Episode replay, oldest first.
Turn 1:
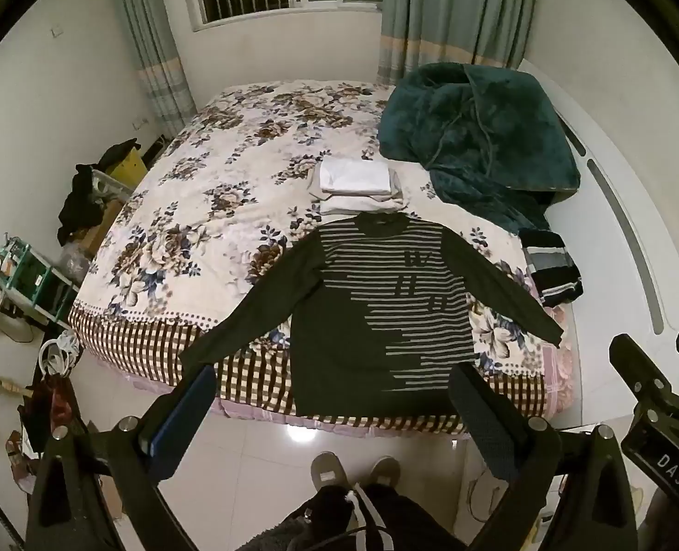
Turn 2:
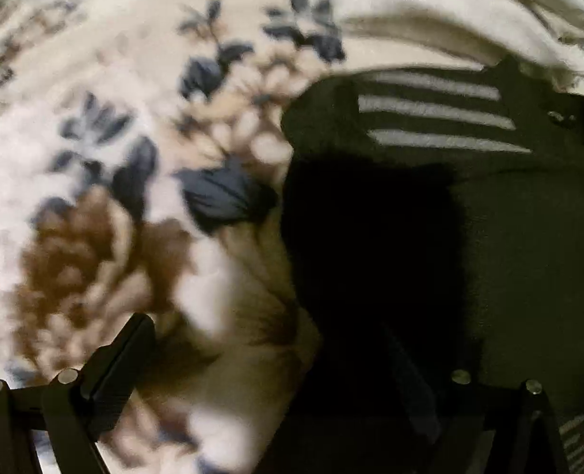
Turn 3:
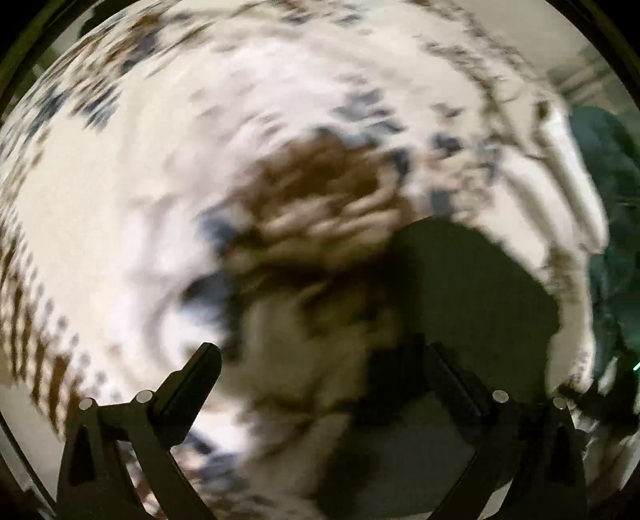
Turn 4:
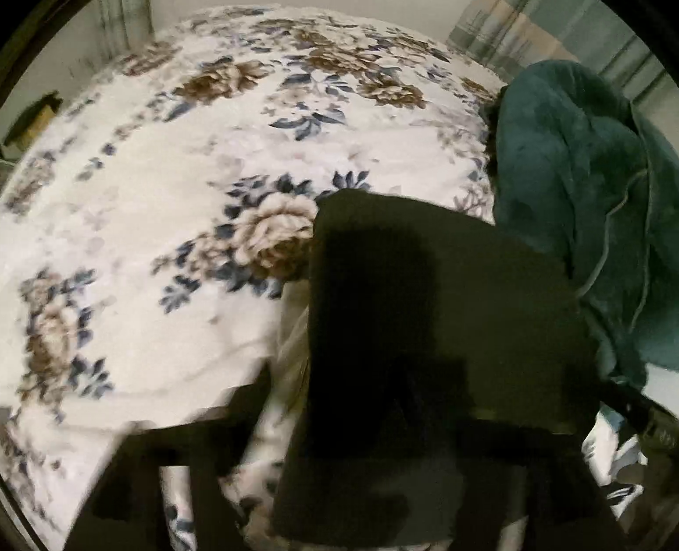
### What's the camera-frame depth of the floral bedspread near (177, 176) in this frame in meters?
0.255

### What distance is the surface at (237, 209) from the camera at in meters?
0.256

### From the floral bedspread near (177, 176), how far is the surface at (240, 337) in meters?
0.203

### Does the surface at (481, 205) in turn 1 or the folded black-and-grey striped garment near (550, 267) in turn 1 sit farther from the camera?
surface at (481, 205) in turn 1

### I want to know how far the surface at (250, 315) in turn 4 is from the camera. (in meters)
0.224

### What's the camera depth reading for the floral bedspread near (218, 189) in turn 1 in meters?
0.807

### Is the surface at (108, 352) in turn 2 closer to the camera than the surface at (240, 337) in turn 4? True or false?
true

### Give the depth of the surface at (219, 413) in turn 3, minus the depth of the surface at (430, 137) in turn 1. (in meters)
-0.669

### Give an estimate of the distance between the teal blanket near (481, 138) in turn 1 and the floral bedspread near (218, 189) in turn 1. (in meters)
0.883

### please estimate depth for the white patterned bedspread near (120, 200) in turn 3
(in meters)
0.158

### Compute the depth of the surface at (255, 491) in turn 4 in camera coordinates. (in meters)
0.170

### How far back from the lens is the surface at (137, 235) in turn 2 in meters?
0.136

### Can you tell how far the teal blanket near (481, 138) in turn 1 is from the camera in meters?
0.780

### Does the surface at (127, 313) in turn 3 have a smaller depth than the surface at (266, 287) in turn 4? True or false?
true

